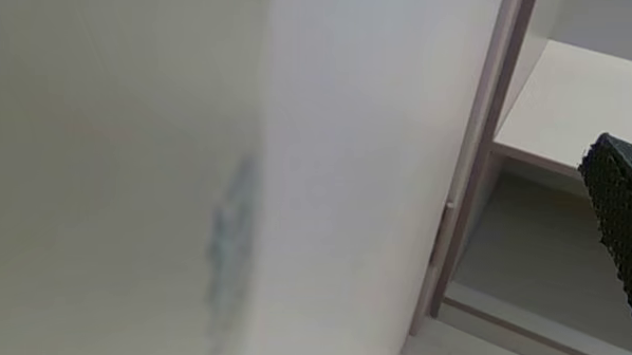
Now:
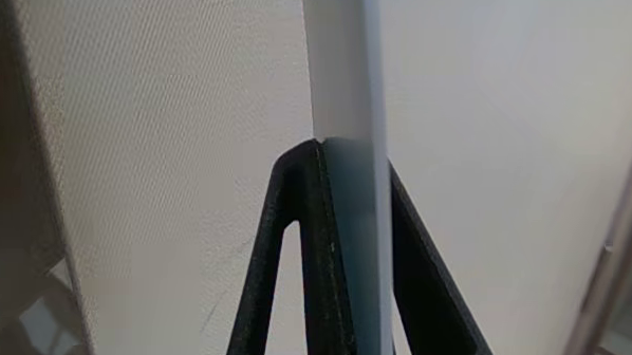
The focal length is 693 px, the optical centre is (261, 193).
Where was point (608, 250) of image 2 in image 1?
[449, 207]
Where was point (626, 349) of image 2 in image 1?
[464, 294]
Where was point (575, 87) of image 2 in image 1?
[440, 54]
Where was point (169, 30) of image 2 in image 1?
out of view
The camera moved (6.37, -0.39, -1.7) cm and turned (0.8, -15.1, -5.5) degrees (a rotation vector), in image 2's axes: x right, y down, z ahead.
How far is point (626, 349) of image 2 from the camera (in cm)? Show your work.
Match in image 1: (464, 294)
Lens distortion: small
With the camera's turn undone = (464, 294) rotated by (-0.8, 15.1, 5.5) degrees = (672, 348)
Disparity in x = 672 − 626 = 46 px
Pixels from centre = 672 − 261 = 411 px
Depth = (focal length × move right − pixels from centre × move ahead) / disparity = (693 × 6.37 − 411 × (-1.7)) / 46 = (4414.41 − (-698.7)) / 46 = 5113.11 / 46 = 111.2 cm
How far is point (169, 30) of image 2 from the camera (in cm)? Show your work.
Match in image 1: out of view, so can't triangulate
Estimated depth ≈ 21.1 cm
